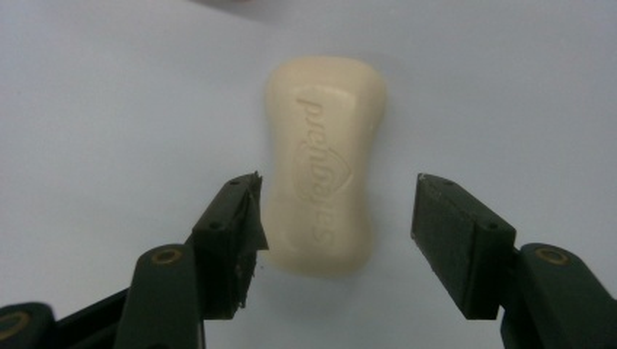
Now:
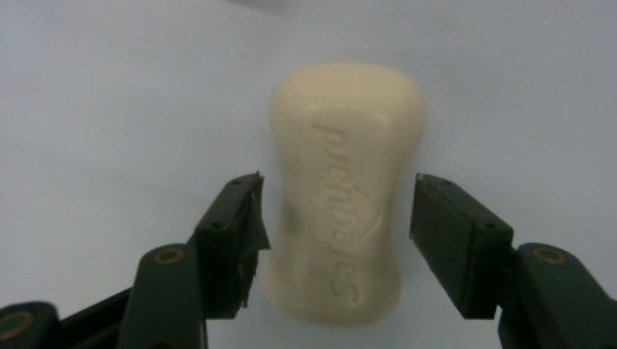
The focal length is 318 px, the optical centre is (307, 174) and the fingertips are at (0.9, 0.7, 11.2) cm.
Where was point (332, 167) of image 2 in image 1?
[311, 133]
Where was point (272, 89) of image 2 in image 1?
[264, 82]
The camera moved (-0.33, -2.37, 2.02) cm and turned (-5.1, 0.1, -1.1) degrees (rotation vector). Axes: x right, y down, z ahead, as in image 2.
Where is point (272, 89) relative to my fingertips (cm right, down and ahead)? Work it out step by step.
Match in image 1: (264, 82)
Lens distortion: small
With the camera's turn undone = (264, 82) rotated by (5.1, -0.1, 1.1) degrees = (264, 50)
Disparity in y = 50 − 89 = -39 px
Pixels from centre = 50 − 174 = -124 px
Depth = (focal length × move down − pixels from centre × move ahead) ÷ disparity = (318 × (-2.37) − (-124) × 2.02) ÷ (-39) = (-753.66 − (-250.48)) ÷ (-39) = -503.18 ÷ (-39) = 12.9 cm
Right of the camera = (x − centre x) × depth ÷ focal length = (272 − 307) × 12.9 ÷ 318 = -1.4 cm
Down from the camera = (y − centre y) × depth ÷ focal length = (89 − 174) × 12.9 ÷ 318 = -3.4 cm
Offset = (right, down, depth) − fingertips = (-1.4, -3.4, 12.9) − (0.9, 0.7, 11.2) = (-2.3, -4.1, 1.7) cm
Would closing now pinch that exact spot? no
